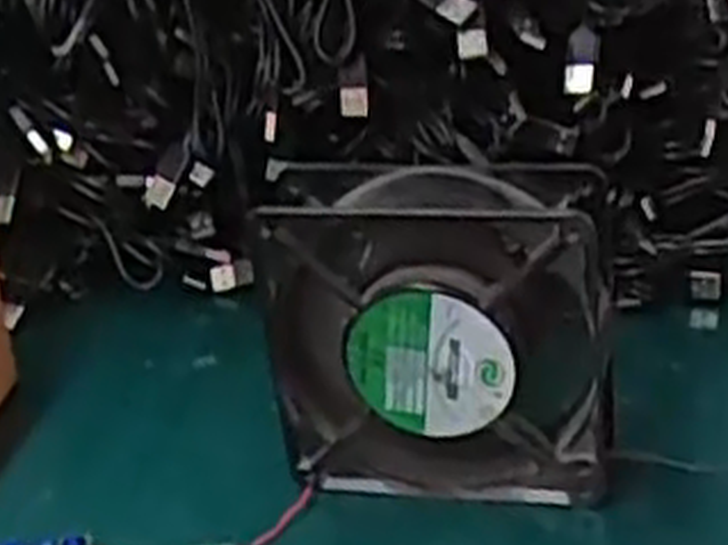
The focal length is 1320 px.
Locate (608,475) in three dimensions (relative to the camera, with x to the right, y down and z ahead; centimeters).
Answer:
(8.7, 7.2, 46.3)

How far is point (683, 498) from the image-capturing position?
1.514 feet

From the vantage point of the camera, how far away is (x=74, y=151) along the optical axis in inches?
25.03

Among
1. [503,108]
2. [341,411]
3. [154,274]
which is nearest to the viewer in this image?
[341,411]

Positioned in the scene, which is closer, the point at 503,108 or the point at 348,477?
the point at 348,477

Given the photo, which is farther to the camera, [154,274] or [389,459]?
[154,274]

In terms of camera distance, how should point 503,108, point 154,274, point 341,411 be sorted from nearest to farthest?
point 341,411 → point 503,108 → point 154,274

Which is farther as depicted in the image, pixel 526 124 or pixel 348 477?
pixel 526 124

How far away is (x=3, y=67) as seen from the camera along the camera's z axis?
62.9 centimetres

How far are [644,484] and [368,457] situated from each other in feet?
0.336

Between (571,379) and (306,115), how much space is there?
168 millimetres

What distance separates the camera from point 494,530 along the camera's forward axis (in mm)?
491

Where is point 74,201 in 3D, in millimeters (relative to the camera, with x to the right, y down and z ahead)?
(-138, -33, 639)

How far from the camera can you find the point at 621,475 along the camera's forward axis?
0.464 meters

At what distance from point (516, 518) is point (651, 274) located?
14.7 centimetres

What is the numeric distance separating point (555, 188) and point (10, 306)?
0.302m

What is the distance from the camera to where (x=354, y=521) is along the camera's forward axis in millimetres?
503

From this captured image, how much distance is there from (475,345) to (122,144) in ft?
0.804

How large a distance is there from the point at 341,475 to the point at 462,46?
0.183 m

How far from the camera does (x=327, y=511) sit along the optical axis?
501 mm

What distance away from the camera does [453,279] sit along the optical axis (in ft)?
1.467

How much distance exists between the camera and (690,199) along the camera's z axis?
598 mm

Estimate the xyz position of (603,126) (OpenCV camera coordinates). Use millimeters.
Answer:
(104, -63, 570)
